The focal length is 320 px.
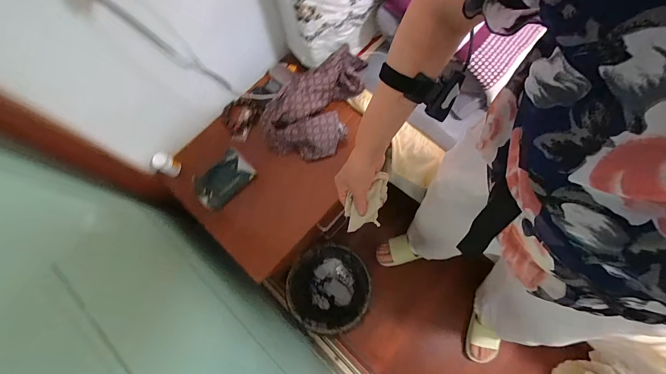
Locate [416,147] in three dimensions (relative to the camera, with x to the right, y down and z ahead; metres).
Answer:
(0.211, -0.100, 0.813)

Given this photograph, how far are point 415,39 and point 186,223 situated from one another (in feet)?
2.220

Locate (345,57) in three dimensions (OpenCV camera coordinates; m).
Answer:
(0.033, -0.343, 0.848)

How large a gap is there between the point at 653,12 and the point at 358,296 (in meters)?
1.094

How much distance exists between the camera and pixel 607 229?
0.682ft

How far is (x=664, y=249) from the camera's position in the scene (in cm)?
18.7

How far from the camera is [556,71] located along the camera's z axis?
0.196 m

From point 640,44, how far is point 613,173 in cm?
7.0

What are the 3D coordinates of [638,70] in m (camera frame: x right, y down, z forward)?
(0.155, -0.059, 0.163)

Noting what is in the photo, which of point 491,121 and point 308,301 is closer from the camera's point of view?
point 491,121

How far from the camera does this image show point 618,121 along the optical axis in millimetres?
178

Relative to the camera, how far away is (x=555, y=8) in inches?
7.13

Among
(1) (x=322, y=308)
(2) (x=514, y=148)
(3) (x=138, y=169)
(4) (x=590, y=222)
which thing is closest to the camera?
(4) (x=590, y=222)

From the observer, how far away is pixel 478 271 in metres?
1.029

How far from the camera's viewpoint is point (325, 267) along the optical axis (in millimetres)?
1151

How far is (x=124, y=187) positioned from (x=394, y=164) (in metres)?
0.668

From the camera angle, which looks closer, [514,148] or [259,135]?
[514,148]

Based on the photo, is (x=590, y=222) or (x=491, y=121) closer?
(x=590, y=222)

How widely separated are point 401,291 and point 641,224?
3.294ft

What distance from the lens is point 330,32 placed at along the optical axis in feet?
2.584

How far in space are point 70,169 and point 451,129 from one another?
2.806ft

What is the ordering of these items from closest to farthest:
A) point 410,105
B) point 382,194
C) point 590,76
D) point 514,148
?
point 590,76 < point 514,148 < point 410,105 < point 382,194

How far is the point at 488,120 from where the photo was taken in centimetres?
34.2
